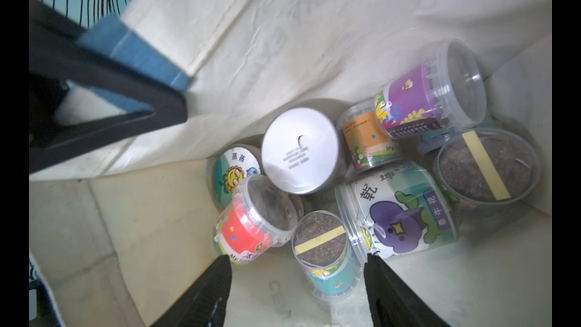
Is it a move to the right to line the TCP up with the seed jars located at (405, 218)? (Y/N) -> Y
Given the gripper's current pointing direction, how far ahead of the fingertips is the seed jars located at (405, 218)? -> 0.061 meters
